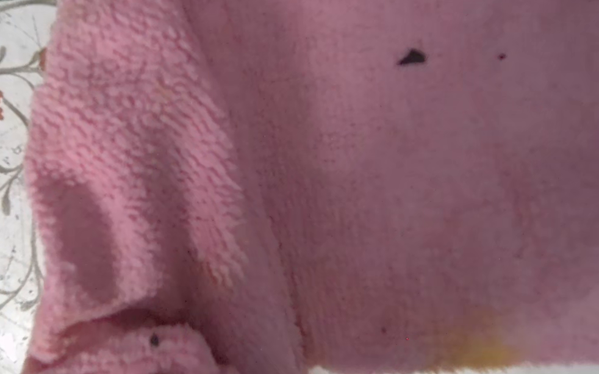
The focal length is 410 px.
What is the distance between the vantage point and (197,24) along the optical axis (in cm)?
9.6

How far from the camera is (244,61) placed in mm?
98

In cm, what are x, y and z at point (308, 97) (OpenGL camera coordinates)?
(0.1, 2.0, -10.0)

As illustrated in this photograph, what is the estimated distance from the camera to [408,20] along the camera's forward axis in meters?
0.101

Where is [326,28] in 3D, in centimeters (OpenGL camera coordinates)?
(0.5, 3.4, -9.9)

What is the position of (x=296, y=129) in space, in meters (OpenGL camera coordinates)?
(-0.002, 0.013, -0.101)

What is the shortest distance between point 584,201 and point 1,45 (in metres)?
0.149

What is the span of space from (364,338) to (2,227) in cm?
10.9

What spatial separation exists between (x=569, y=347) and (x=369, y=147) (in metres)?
0.063

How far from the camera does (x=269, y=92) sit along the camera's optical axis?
99 millimetres

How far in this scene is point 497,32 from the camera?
4.05 inches

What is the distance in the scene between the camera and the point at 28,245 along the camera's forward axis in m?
0.112

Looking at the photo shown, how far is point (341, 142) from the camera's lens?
0.102 m

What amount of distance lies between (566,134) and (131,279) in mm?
98

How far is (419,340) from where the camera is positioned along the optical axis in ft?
0.364

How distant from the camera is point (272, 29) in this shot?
0.098 m

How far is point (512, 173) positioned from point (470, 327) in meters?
0.035

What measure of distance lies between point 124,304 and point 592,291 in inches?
4.05
